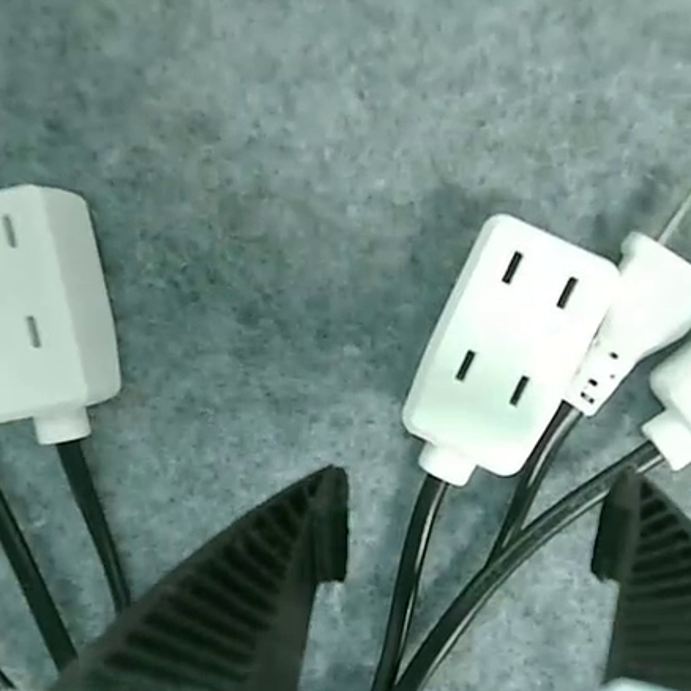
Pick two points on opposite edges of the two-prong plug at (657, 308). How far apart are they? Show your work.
True span ≈ 2.0 cm
Endpoints: (620, 263), (681, 336)
Span in pixels = √((681 − 620)² + (336 − 263)²) = 95 px
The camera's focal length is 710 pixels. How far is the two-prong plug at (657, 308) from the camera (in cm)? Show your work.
Depth = focal length × true span ÷ span in pixels = 710 × 2.0 ÷ 95 = 14.9 cm
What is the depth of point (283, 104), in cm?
15.9
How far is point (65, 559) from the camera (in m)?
0.177
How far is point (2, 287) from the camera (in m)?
0.150
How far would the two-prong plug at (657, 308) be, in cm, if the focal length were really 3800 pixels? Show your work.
Depth = focal length × true span ÷ span in pixels = 3800 × 2.0 ÷ 95 = 80.0 cm
